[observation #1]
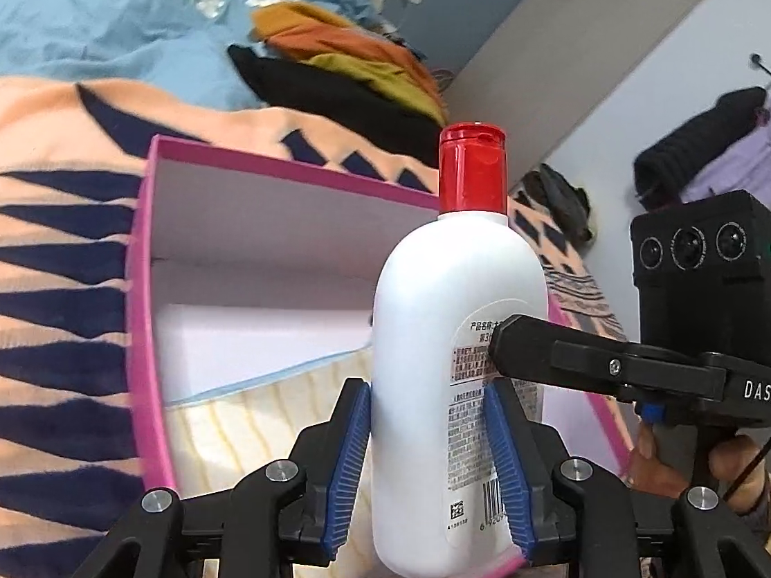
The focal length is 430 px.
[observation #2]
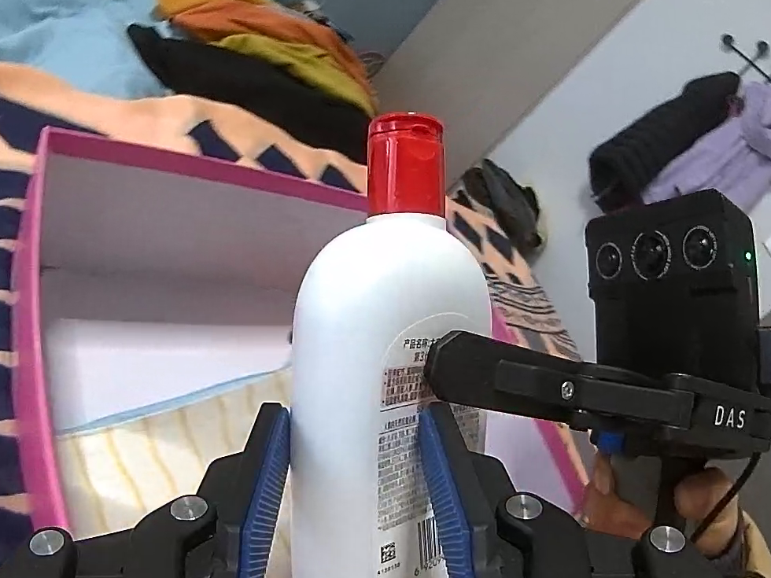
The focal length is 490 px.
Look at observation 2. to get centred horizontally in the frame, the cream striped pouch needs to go right.
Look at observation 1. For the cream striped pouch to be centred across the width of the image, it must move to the right.
